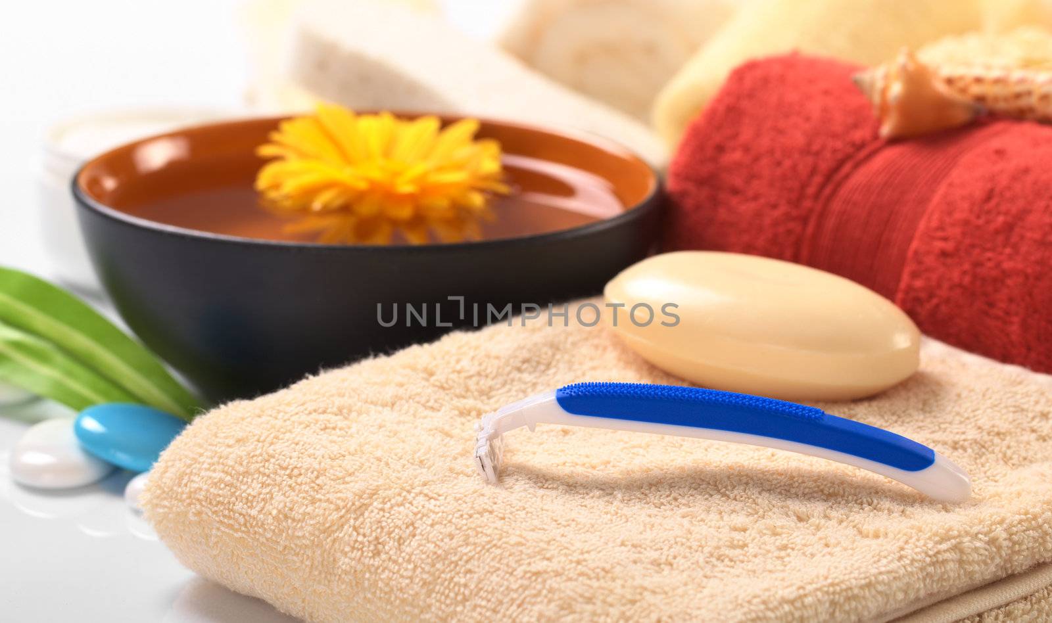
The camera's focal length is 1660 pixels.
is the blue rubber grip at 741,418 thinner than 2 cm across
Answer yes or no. yes
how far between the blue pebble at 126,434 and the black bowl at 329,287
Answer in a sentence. Between the blue pebble at 126,434 and the black bowl at 329,287, the distance is 7.8 cm.
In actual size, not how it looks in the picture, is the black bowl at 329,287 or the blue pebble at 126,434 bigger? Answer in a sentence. Measured along its longest side, the larger of the black bowl at 329,287 and the blue pebble at 126,434 is the black bowl.
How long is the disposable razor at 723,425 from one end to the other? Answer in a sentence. The estimated length of the disposable razor at 723,425 is 12.3 cm.
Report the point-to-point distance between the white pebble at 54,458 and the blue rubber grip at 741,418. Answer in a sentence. The estimated distance from the blue rubber grip at 741,418 to the white pebble at 54,458 is 22.0 cm.
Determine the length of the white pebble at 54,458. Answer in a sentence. In the real world, the longest dimension of the white pebble at 54,458 is about 3.1 cm.
